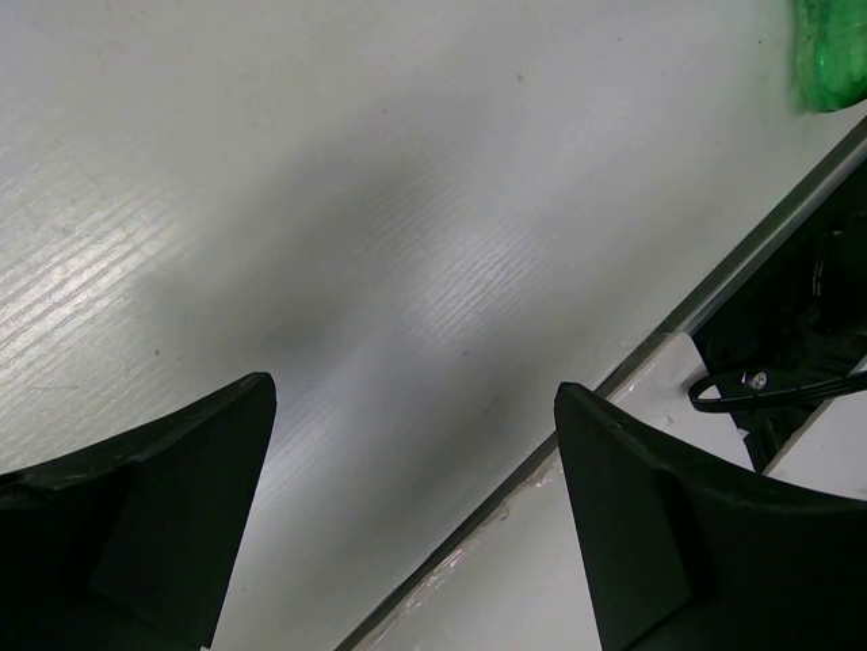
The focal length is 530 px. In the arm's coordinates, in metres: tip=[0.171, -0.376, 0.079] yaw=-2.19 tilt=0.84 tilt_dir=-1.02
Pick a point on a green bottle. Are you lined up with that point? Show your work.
Green bottle: at (832, 37)
Where the gripper would land if lowered vertically: (353, 354)
Gap right in the picture ≈ 0.218 m
Gap up in the picture ≈ 0.141 m
Picture right, in the arm's axes = (cos(yaw), sin(yaw)) = (cos(-2.19), sin(-2.19)) = (-0.580, -0.814)
Picture up, in the arm's axes = (-sin(yaw), cos(yaw)) = (0.814, -0.580)
Move = gap right × picture right + gap up × picture up = 0.218 × (-0.580, -0.814) + 0.141 × (0.814, -0.580) = (-0.012, -0.259) m
New position = tip + move = (0.171, -0.376) + (-0.012, -0.259) = (0.159, -0.635) m
Distance to move = √((-0.012)² + (-0.259)²) = 0.259 m
Lined up (within 0.02 m)? 0.259 ≥ 0.02, so no
